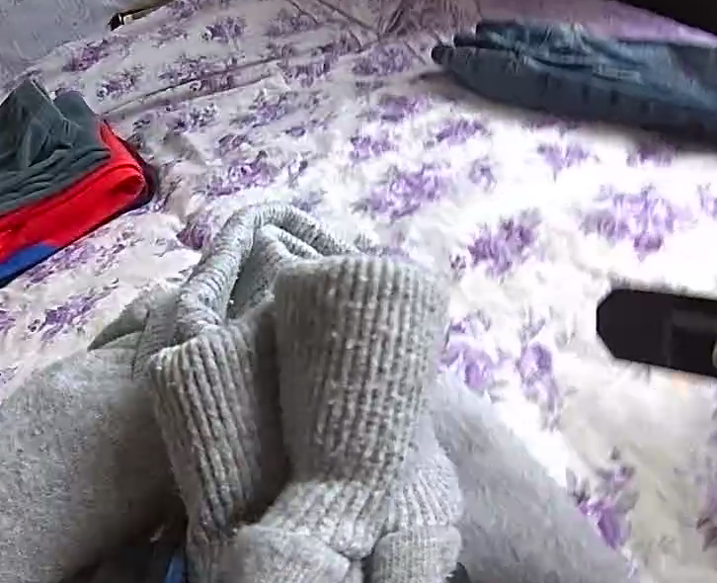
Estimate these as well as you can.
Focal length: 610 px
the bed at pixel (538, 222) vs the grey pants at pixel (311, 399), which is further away The bed.
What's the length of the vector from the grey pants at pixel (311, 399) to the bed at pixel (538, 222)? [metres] 0.274 metres.
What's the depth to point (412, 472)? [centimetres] 9.0 centimetres.
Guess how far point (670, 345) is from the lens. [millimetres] 118 millimetres.
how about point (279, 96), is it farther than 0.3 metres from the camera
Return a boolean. True
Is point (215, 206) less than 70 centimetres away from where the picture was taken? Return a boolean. True
